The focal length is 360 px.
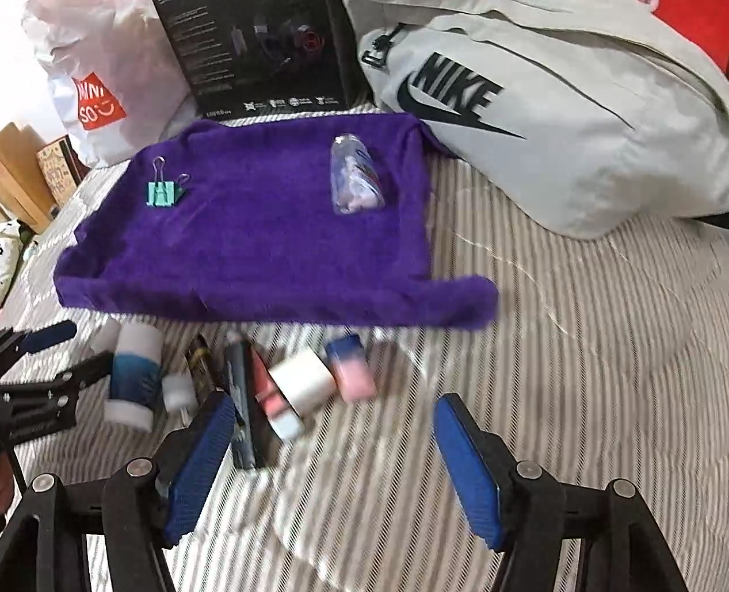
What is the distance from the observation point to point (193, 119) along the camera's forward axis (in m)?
0.412

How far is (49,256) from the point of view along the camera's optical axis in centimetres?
32.8

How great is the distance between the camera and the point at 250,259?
10.43 inches

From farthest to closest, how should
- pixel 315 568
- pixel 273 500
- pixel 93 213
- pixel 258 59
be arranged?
pixel 258 59 → pixel 93 213 → pixel 273 500 → pixel 315 568

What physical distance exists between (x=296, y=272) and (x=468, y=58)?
0.711ft

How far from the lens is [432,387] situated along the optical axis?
0.202m

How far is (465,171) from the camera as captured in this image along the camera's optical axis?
304 mm

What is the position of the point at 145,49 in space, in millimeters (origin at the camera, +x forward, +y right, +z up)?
(293, -259, 310)

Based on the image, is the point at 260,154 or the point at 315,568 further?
the point at 260,154

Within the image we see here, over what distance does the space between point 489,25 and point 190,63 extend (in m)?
0.349

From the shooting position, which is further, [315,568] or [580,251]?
[580,251]

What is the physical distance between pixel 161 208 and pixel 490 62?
0.335 m

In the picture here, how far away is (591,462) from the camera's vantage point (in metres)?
0.162

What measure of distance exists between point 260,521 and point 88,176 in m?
0.566

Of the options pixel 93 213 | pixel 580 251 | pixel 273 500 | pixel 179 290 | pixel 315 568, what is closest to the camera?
pixel 315 568

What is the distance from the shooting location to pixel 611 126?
0.520 feet

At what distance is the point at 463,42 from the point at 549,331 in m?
0.231

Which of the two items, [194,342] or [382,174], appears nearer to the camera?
[194,342]

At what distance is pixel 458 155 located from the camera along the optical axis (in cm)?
29.8

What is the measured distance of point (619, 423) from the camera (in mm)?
172

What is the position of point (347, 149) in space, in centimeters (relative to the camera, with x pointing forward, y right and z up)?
(27.5, -1.2, 12.1)

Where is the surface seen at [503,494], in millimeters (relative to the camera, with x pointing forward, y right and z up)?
(67, 32, -44)

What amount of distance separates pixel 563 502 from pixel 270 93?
1.504ft
